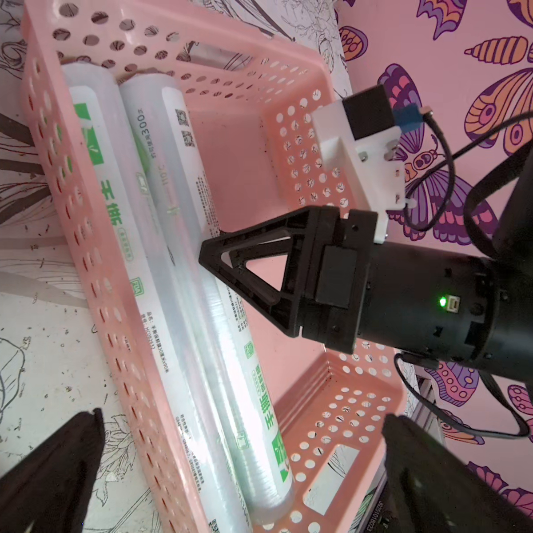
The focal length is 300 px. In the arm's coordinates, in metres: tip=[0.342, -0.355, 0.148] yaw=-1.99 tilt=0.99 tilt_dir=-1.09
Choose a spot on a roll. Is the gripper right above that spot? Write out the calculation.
Roll: pixel (161, 123)
Spot straight below the gripper: (161, 405)
Gap right in the picture ≈ 0.005 m
Gap up in the picture ≈ 0.154 m
Picture right, in the arm's axes = (cos(yaw), sin(yaw)) = (cos(-1.99), sin(-1.99)) = (-0.407, -0.913)
Picture up, in the arm's axes = (-sin(yaw), cos(yaw)) = (0.913, -0.407)
Move = gap right · picture right + gap up · picture up = 0.005 · (-0.407, -0.913) + 0.154 · (0.913, -0.407) = (0.139, -0.067) m
Target = tip + move = (0.342, -0.355) + (0.139, -0.067) = (0.481, -0.422) m
Distance to move = √(0.139² + (-0.067)²) = 0.154 m
Lined up (within 0.02 m)? 0.154 ≥ 0.02, so no
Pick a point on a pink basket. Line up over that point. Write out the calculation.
Pink basket: pixel (253, 104)
Spot straight below the gripper: (161, 405)
Gap right in the picture ≈ 0.114 m
Gap up in the picture ≈ 0.245 m
Picture right, in the arm's axes = (cos(yaw), sin(yaw)) = (cos(-1.99), sin(-1.99)) = (-0.407, -0.913)
Picture up, in the arm's axes = (-sin(yaw), cos(yaw)) = (0.913, -0.407)
Move = gap right · picture right + gap up · picture up = 0.114 · (-0.407, -0.913) + 0.245 · (0.913, -0.407) = (0.177, -0.204) m
Target = tip + move = (0.342, -0.355) + (0.177, -0.204) = (0.519, -0.559) m
Distance to move = √(0.177² + (-0.204)²) = 0.270 m
Already lined up (within 0.02 m)? 0.270 ≥ 0.02, so no
